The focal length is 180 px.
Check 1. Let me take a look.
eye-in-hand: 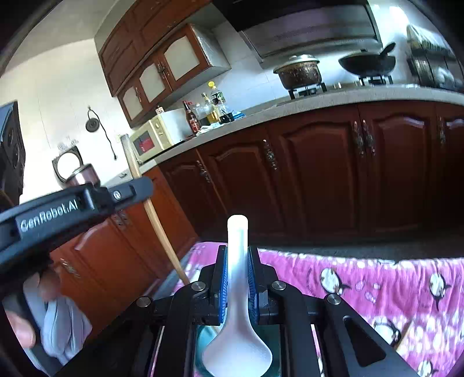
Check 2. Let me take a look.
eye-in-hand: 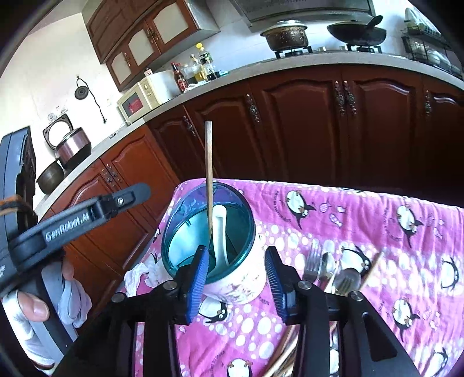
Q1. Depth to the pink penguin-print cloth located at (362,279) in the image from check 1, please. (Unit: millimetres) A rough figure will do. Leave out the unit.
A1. 194

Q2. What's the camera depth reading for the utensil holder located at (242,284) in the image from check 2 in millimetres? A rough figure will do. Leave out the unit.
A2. 182

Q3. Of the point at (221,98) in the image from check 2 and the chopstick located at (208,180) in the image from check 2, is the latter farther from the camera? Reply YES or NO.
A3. NO.

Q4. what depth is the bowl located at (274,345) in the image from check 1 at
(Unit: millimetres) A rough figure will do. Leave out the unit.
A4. 158

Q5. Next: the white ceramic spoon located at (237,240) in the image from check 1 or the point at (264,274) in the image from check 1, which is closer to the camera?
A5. point at (264,274) in the image from check 1

